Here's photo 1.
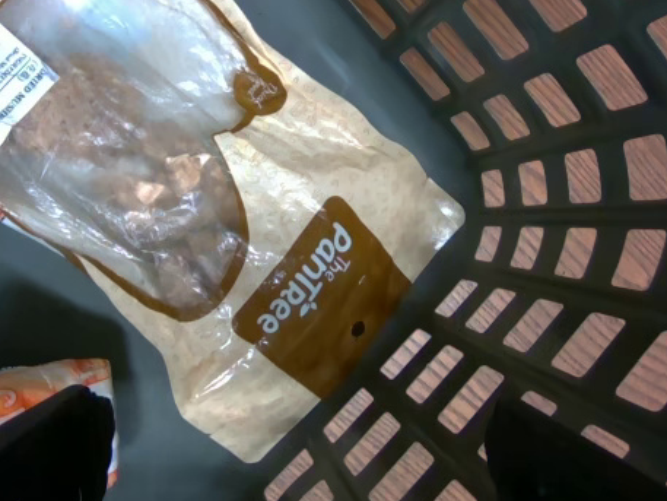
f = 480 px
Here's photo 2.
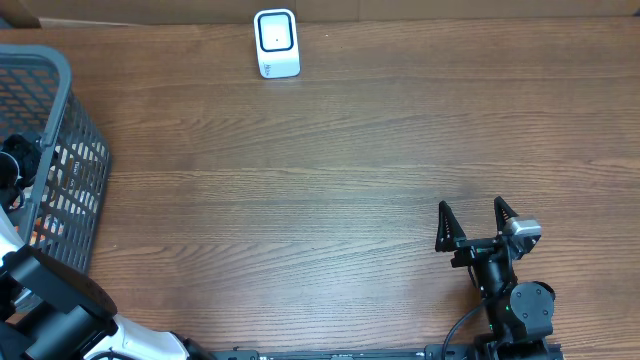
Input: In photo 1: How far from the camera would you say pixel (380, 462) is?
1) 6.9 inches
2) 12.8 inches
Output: 1
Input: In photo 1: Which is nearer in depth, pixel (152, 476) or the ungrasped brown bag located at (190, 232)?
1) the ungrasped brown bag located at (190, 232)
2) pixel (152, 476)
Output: 1
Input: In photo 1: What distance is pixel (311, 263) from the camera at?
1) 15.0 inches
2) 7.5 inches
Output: 2
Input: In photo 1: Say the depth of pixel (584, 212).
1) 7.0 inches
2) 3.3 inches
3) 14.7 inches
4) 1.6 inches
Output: 1
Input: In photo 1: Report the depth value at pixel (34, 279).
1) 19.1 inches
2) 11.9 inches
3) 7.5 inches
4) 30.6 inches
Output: 3
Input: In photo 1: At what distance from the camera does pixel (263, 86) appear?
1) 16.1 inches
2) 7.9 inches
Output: 2
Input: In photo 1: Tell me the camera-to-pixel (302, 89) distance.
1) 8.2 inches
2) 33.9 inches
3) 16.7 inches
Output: 1
